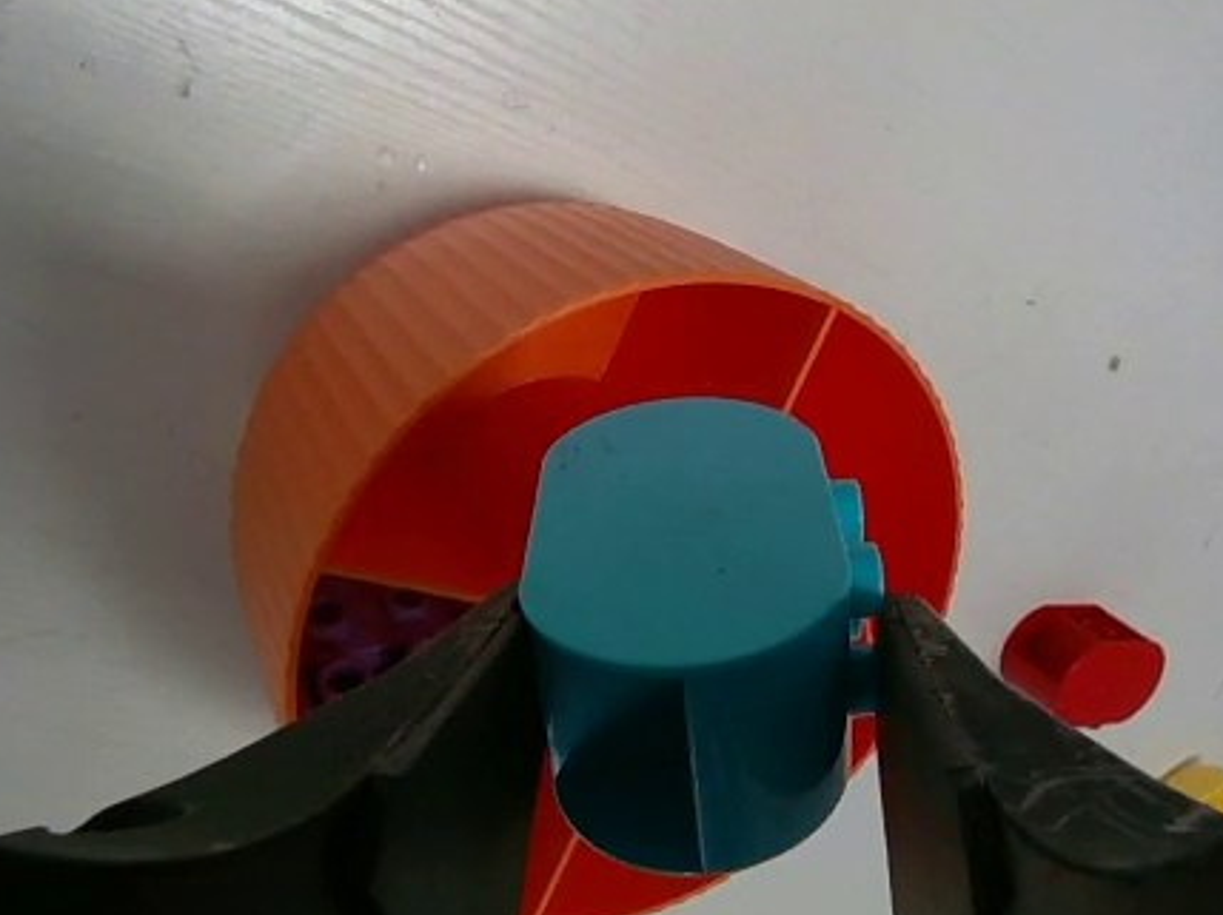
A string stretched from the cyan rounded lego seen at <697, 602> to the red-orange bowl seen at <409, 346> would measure 8.9 cm.
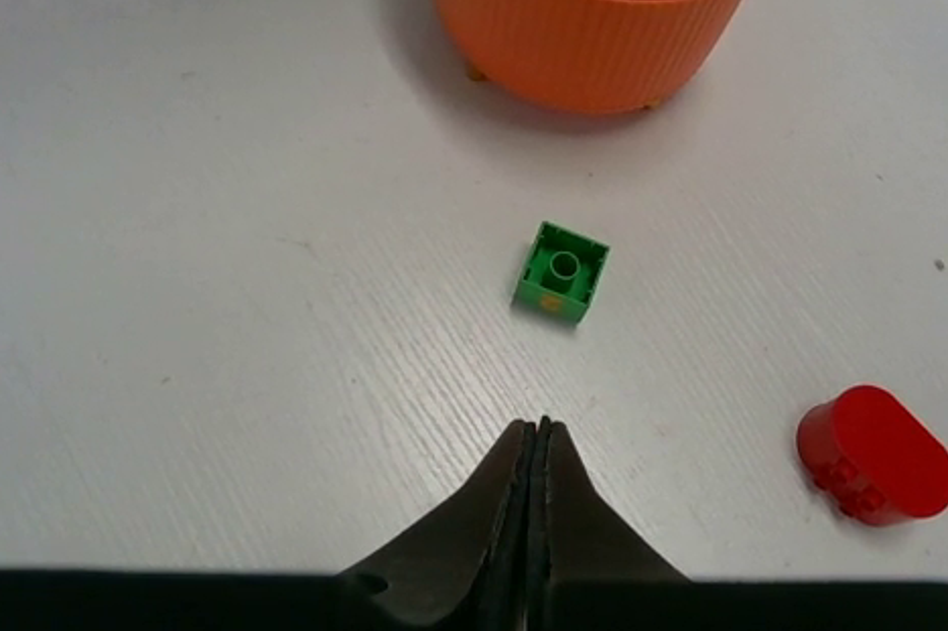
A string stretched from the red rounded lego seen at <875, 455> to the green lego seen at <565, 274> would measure 15.3 cm.
